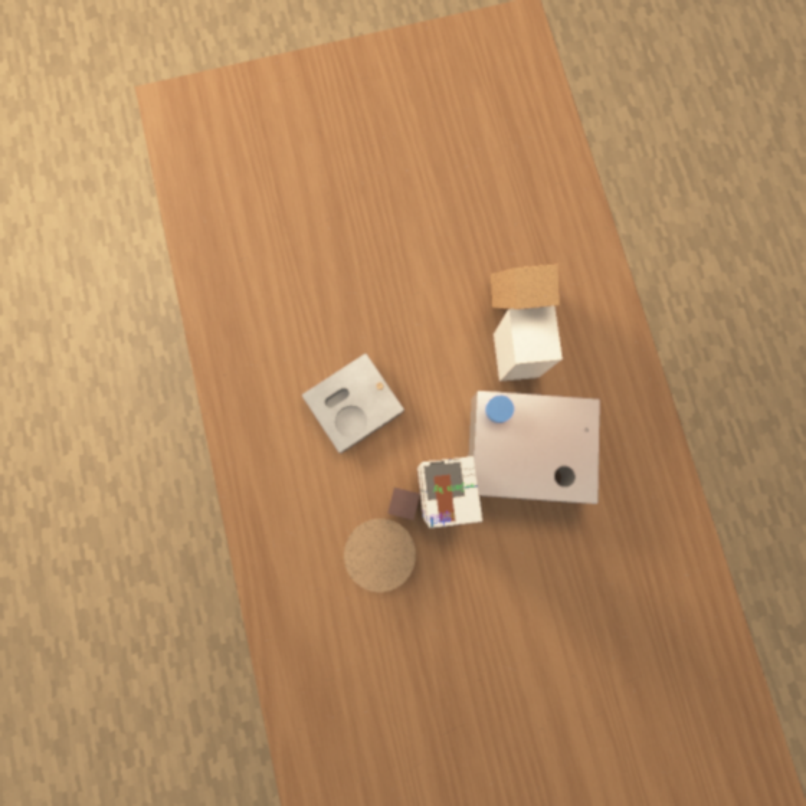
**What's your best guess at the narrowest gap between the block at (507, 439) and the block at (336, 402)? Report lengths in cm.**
9.8 centimeters

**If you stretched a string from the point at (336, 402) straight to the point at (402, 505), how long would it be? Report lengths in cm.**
18.1 centimeters

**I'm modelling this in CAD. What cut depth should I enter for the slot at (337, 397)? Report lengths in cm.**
2.2 centimeters

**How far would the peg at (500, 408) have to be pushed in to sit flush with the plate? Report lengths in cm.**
1.7 centimeters

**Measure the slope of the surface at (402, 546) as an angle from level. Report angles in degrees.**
0°

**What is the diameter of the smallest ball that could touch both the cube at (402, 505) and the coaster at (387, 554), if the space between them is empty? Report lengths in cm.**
1.0 centimeters

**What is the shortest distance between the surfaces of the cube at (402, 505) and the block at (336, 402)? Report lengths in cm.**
8.3 centimeters

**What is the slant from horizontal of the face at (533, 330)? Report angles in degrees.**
0°

